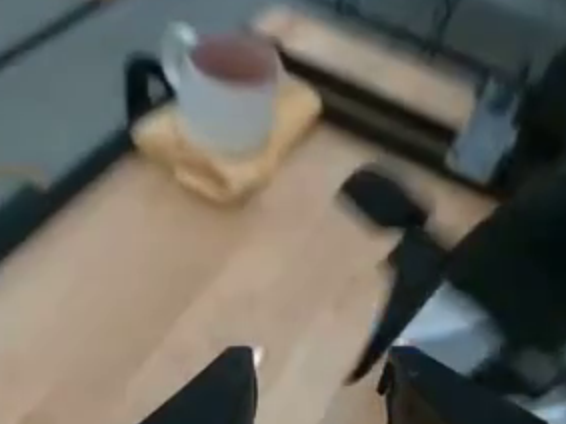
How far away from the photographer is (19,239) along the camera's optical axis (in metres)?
0.564

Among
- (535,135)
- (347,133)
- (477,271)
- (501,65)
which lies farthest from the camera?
(501,65)

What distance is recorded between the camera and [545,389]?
0.308 meters

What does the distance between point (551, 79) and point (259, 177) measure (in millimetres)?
287

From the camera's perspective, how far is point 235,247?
60.6cm

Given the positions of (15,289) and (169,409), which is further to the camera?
(15,289)

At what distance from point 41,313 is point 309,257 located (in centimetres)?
24.4

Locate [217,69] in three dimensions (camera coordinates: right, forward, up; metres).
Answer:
(-0.067, 0.667, 0.143)

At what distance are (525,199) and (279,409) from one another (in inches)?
10.84

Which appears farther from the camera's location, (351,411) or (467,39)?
(467,39)

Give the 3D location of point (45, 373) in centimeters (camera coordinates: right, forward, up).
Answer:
(-18.5, 48.7, -12.5)

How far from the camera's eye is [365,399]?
516 millimetres

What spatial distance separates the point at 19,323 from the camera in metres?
0.514

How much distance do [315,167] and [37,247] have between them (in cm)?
29.6

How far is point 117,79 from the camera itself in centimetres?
207.7

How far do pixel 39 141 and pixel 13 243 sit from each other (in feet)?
4.501

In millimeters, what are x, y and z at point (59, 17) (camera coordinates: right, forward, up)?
(-771, 2263, 665)

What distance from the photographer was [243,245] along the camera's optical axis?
609 mm

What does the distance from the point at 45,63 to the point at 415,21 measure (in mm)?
1339

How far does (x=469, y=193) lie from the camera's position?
71.2cm

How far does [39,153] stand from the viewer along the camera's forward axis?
5.911ft

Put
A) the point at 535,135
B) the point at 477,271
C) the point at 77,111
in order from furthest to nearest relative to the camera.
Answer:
the point at 77,111
the point at 535,135
the point at 477,271

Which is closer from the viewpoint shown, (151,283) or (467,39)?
(151,283)
